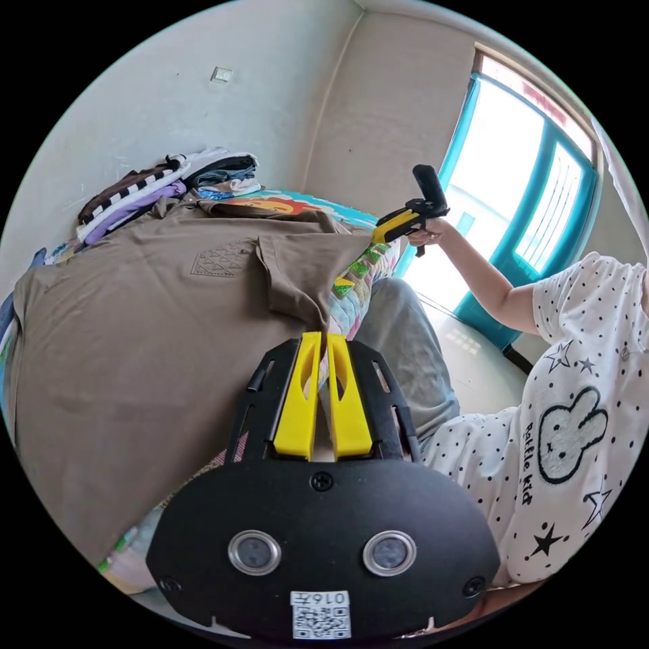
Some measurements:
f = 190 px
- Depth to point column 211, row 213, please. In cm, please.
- Maybe 40.1 centimeters.
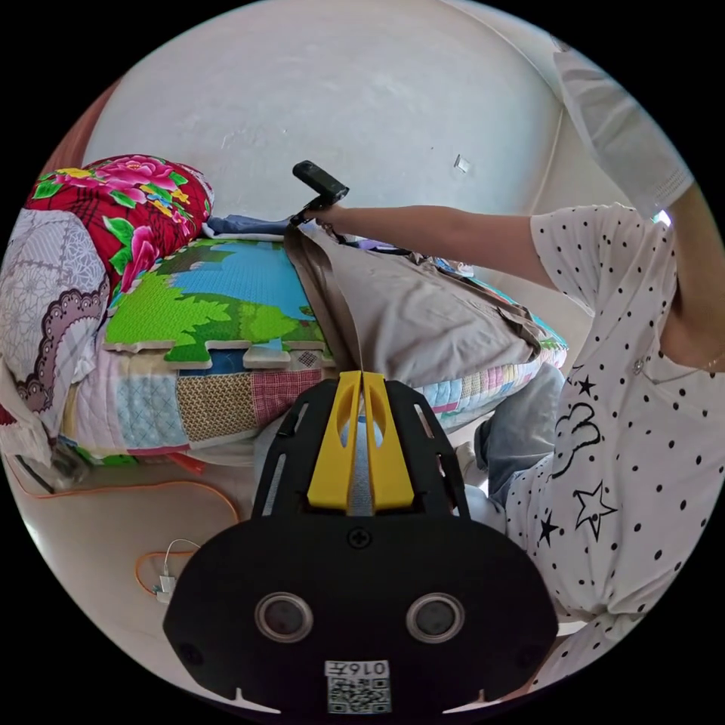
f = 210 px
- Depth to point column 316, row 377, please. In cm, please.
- Maybe 24.7 centimeters.
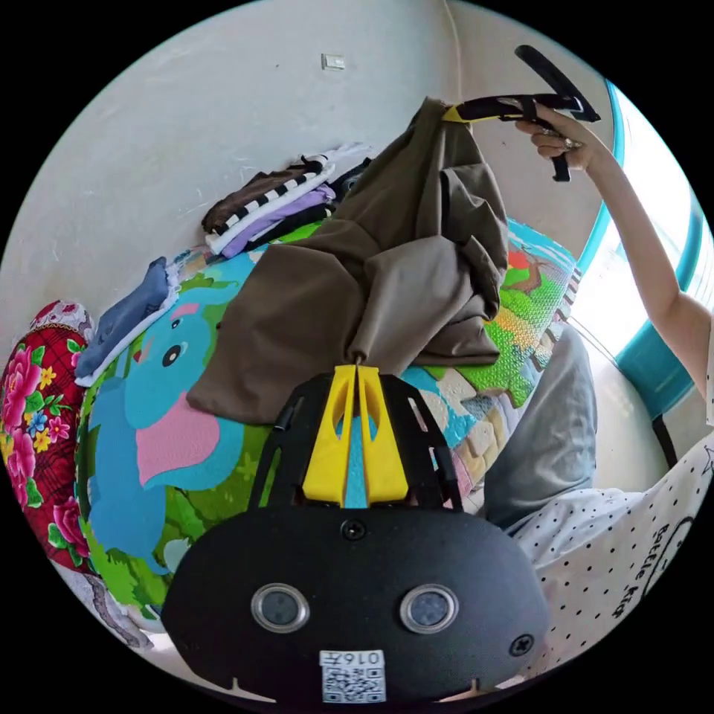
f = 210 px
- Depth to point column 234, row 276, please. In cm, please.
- Maybe 45.4 centimeters.
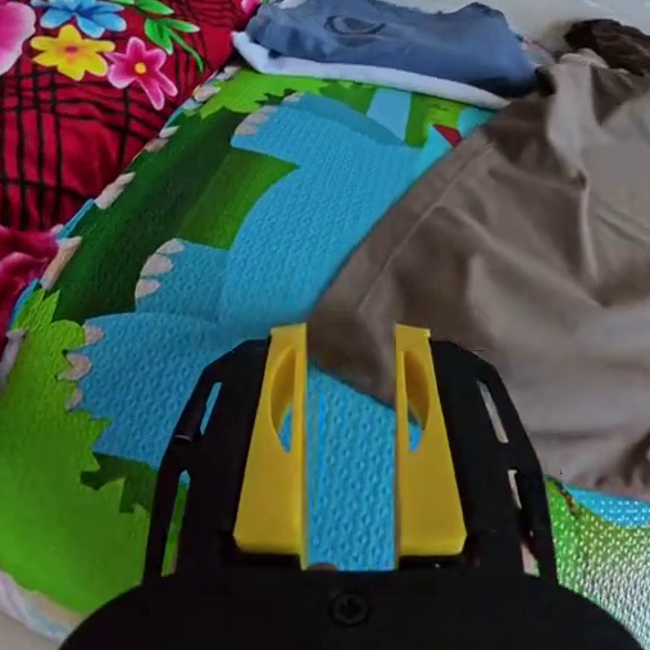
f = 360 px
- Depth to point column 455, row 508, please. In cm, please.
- Maybe 6.4 centimeters.
